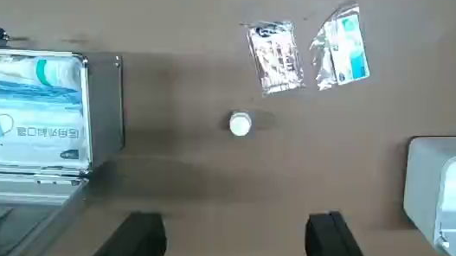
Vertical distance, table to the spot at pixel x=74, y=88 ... 10.6 centimeters.
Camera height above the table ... 53.4 centimeters.
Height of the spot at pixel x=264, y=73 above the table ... 0.0 centimeters.
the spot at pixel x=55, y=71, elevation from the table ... 10.5 centimeters.
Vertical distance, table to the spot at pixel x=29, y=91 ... 9.6 centimeters.
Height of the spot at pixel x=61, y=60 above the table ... 10.9 centimeters.
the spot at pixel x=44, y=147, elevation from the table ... 11.5 centimeters.
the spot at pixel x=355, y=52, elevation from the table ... 0.0 centimeters.
